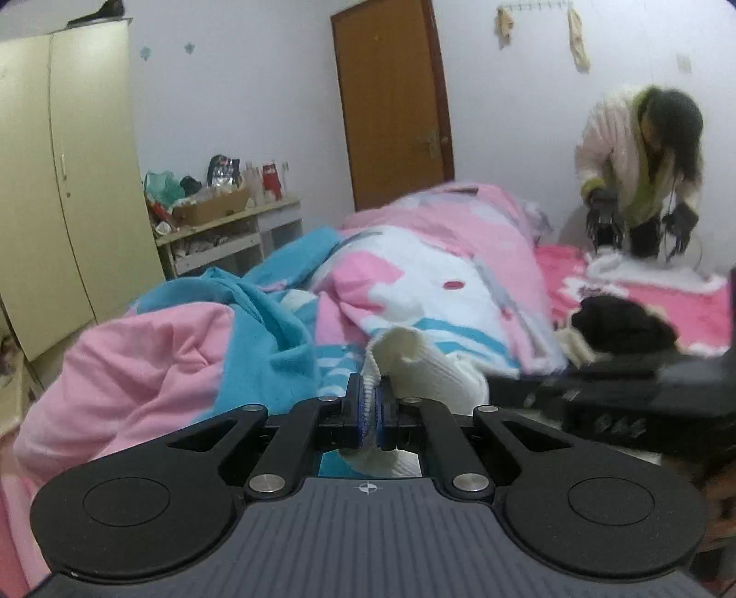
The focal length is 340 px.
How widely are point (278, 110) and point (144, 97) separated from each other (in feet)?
2.588

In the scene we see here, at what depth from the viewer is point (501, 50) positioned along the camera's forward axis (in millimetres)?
1341

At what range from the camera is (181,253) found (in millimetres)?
1176

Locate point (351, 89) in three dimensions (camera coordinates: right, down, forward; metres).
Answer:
(-0.125, -1.383, 1.931)

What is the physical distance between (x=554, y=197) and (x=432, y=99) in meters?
0.866

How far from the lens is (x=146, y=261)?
103.2 centimetres

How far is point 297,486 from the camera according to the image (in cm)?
6.1

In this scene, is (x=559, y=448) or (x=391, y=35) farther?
(x=391, y=35)

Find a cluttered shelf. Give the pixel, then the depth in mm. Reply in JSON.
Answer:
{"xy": [221, 221], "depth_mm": 1236}

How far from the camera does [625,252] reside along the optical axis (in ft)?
3.228

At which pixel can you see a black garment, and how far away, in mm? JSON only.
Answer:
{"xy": [621, 322], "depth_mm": 371}

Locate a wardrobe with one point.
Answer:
[69, 184]

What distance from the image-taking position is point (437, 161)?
1.829 meters

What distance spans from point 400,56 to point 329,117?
60.4cm

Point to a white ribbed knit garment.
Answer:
[433,368]

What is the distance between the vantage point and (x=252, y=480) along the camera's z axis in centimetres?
6.0

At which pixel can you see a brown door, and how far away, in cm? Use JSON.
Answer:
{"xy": [391, 106], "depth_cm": 183.8}

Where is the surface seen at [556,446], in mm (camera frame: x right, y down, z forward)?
(46, 36, 71)

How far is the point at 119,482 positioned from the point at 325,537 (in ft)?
0.146

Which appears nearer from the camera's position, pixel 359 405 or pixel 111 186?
pixel 359 405

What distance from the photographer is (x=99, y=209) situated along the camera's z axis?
2.783ft

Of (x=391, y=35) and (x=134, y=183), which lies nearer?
(x=134, y=183)
